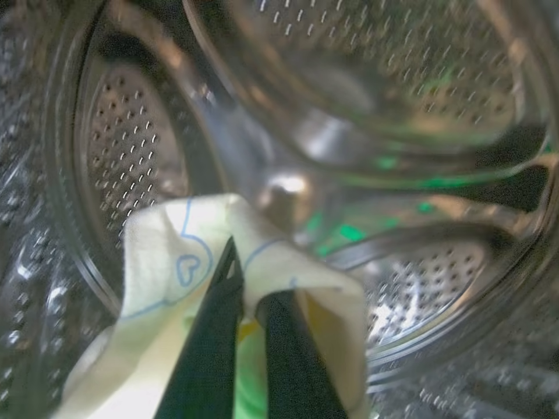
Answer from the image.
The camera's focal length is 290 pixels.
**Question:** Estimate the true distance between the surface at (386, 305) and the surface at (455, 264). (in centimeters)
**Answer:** Roughly 8 centimeters

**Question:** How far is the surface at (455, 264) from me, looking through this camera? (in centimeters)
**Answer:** Roughly 29 centimeters

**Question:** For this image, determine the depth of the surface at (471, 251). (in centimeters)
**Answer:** Roughly 29 centimeters

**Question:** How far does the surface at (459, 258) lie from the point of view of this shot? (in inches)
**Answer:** Roughly 12 inches

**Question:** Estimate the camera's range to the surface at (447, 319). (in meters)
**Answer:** Roughly 0.30 meters

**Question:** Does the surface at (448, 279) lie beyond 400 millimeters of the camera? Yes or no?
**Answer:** No

